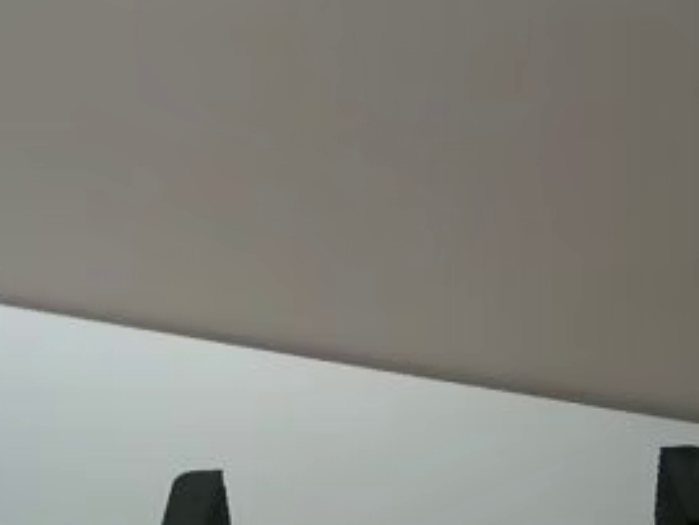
> What's the camera's distance to the spot at pixel (9, 328) (centimeters)? No need to be exact.
73 cm
> I want to know how far the spot at pixel (466, 183) is from the camera. (Unit: centimeters) No need to be exact.
60 cm
> Range to the spot at pixel (505, 63) (centimeters)? No need to be exact.
56 cm
> Roughly how far is the spot at pixel (559, 102) from the spot at pixel (276, 443) in the actual scene (centimeters)? No need to be exact.
26 cm
> If I'm looking through this camera, how far away is the spot at pixel (6, 492) (centimeters)? No need to be exact.
58 cm
> What is the distance between the camera and the spot at pixel (559, 102) (centimeters)? No need to be exact.
56 cm
> Less than 80 cm from the camera: is that where the spot at pixel (149, 521) is? Answer yes or no.
yes
> What's the camera depth reading for the spot at pixel (276, 443) (centimeters)? No need to be exact.
61 cm
